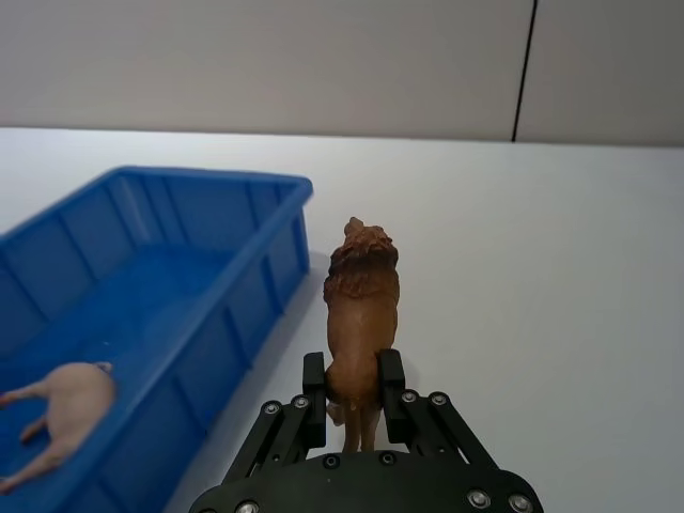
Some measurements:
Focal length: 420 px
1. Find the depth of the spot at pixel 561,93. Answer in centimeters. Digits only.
45.3
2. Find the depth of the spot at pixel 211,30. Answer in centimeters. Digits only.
52.7
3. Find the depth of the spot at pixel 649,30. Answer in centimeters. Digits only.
39.9
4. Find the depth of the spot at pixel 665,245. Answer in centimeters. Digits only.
31.9
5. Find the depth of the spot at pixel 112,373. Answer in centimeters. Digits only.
26.3
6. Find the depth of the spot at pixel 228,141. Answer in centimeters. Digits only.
57.0
